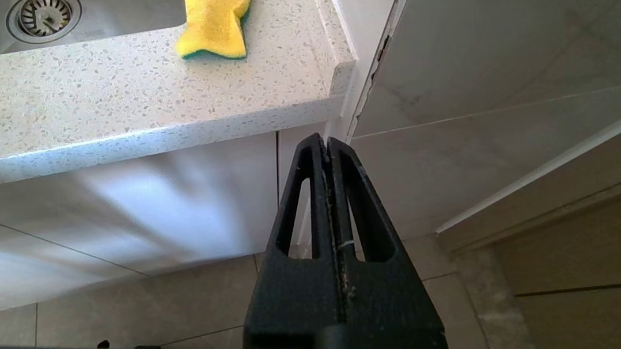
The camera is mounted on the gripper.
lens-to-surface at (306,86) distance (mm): 285
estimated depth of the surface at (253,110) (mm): 275
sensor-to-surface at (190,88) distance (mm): 278
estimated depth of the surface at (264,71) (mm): 287
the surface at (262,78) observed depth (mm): 285
